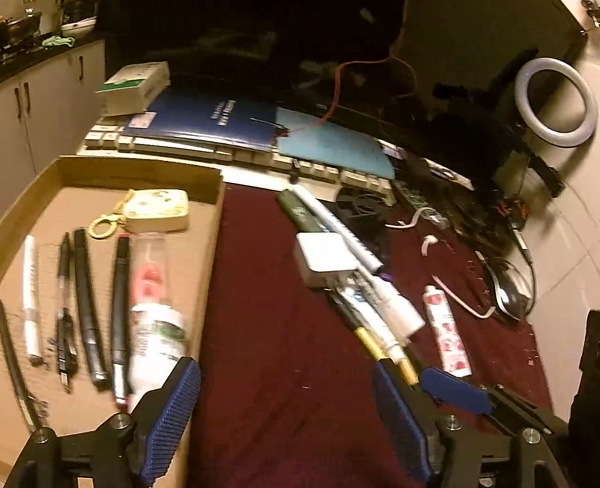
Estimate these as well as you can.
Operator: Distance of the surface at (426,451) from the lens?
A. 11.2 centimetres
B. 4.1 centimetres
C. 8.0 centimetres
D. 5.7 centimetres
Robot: D.
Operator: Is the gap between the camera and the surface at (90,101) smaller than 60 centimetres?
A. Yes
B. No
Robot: B.
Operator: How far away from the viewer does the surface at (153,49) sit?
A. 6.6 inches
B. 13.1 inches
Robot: B.
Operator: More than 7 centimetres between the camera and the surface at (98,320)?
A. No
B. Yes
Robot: B.
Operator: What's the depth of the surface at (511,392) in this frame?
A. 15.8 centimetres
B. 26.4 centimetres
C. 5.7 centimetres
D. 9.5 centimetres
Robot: A.
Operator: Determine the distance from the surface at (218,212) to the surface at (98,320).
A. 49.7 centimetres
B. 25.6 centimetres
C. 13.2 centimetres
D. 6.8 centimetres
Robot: C.
